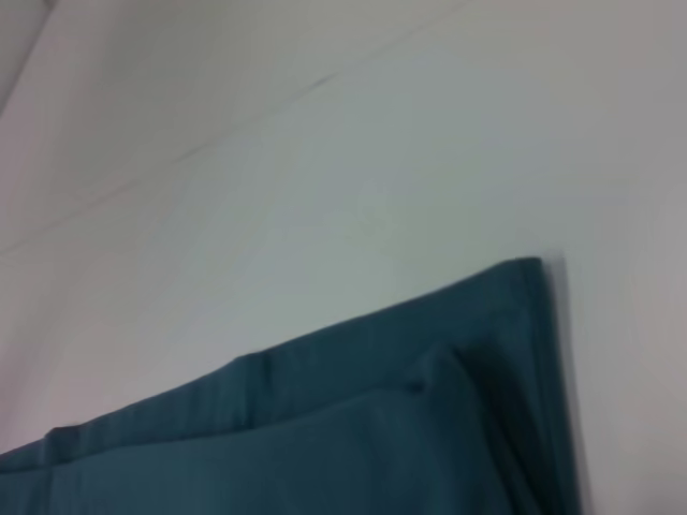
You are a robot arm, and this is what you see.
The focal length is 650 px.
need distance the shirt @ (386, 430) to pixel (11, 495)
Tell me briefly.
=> Just about 31.4 cm.
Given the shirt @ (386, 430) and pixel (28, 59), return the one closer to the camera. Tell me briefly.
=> The shirt @ (386, 430), it seems.
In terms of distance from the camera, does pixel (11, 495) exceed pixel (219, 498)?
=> Yes
